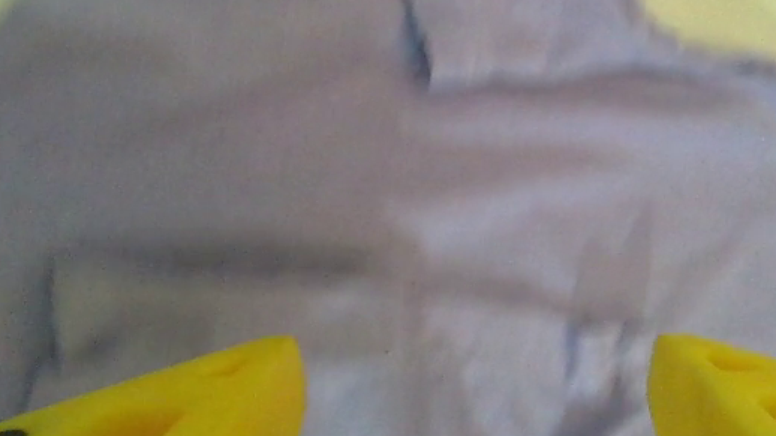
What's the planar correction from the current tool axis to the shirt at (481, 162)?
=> Right: 0.1 inches, down: 0.8 inches
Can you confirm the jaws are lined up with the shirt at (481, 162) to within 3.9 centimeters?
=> Yes
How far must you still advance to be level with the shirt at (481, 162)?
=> ~4.4 inches
